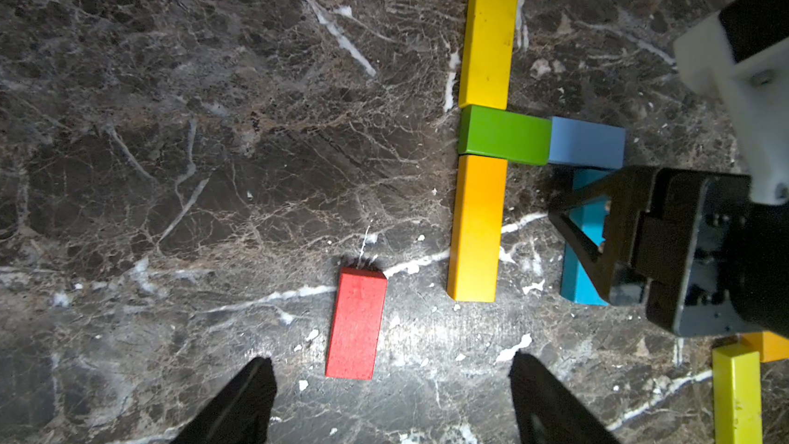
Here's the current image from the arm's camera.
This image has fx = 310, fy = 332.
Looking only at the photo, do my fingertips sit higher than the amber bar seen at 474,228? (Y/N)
N.

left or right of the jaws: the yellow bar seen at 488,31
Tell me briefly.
Right, no doubt.

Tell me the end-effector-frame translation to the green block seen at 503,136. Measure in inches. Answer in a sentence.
The green block seen at 503,136 is 3.0 inches right, 1.0 inches up and 5.5 inches forward.

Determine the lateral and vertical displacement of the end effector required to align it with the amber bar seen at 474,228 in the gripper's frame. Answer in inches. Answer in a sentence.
The in-plane displacement from the gripper axis to the amber bar seen at 474,228 amounts to 2.3 inches right and 1.0 inches down.

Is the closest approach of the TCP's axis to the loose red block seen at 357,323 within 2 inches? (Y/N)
N

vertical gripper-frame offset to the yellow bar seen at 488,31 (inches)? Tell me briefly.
About 3.3 inches up.

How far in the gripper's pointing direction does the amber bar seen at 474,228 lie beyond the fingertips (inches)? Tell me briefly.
4.4 inches in the pointing direction.

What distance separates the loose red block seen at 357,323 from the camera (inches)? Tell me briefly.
Maybe 7.7 inches.

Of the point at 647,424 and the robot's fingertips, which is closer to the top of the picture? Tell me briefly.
The robot's fingertips are closer to the top edge than the point at 647,424.

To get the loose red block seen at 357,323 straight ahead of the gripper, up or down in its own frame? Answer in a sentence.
To aim directly at the loose red block seen at 357,323, the end effector must shift, in its own frame, down.

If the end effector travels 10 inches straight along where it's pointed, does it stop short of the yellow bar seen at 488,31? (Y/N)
N

